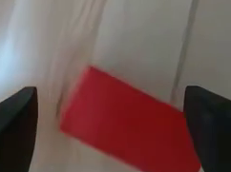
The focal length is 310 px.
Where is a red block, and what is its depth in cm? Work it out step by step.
Pixel: (130, 126)
Endpoints: (120, 161), (152, 97)
Apparent size = sqrt((152 - 120)**2 + (161 - 97)**2) = 72 px
Real size ~ 2.9 cm
Distance from the camera = focal length * real size / apparent size = 310 * 2.9 / 72 = 12.5 cm
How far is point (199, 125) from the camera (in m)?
0.096
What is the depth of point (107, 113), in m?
0.124
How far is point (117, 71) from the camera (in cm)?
15.4
